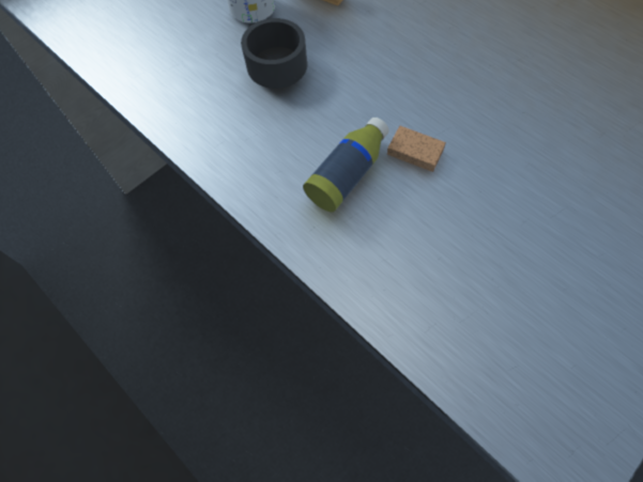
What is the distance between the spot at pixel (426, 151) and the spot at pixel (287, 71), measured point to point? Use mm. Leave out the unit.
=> 230
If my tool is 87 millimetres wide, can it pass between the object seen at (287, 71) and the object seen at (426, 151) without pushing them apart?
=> Yes.
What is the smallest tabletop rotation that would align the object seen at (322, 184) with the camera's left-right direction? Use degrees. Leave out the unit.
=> 54
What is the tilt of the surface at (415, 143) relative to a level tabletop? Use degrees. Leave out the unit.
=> 0
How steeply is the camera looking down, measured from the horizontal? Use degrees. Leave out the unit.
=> 64
